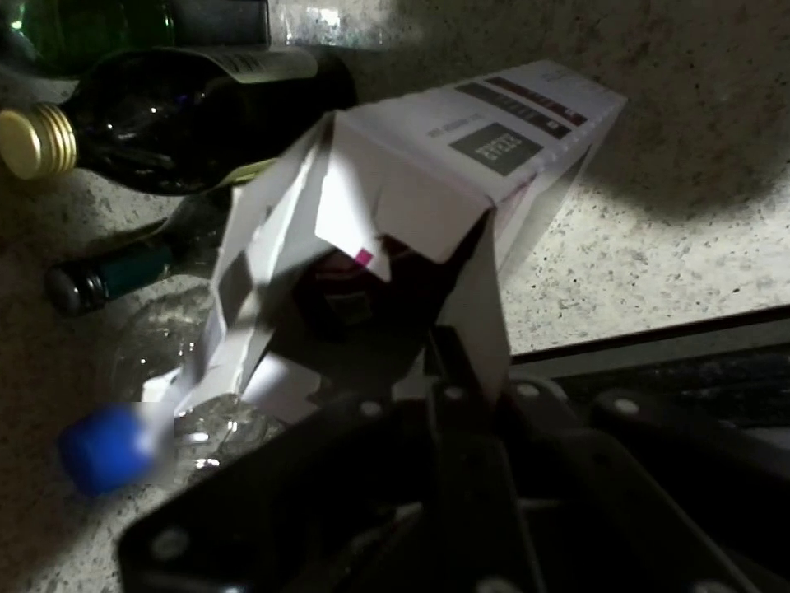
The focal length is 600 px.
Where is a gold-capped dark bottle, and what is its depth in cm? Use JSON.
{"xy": [178, 118], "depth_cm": 33.4}
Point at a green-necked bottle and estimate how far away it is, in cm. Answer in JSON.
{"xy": [47, 38], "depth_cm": 34.1}
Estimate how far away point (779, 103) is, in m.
0.326
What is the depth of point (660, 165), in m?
0.366
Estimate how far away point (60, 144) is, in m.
0.291
